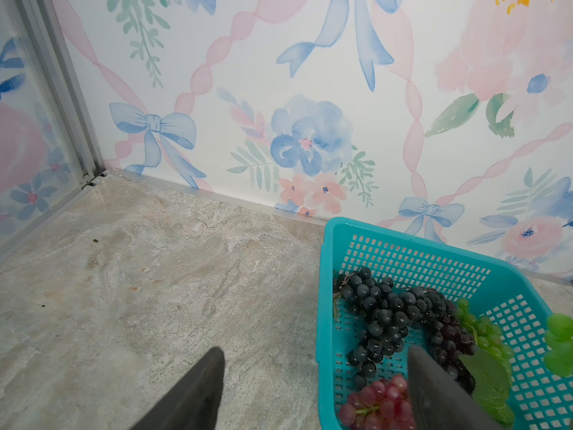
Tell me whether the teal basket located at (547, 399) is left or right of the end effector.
right
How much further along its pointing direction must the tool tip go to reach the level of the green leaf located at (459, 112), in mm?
375 millimetres
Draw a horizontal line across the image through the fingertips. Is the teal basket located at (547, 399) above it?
no
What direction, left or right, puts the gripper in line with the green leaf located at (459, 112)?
right
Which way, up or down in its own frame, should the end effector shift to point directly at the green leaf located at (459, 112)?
up
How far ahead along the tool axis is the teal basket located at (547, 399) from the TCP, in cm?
12.0 centimetres
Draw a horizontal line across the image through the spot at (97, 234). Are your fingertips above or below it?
below
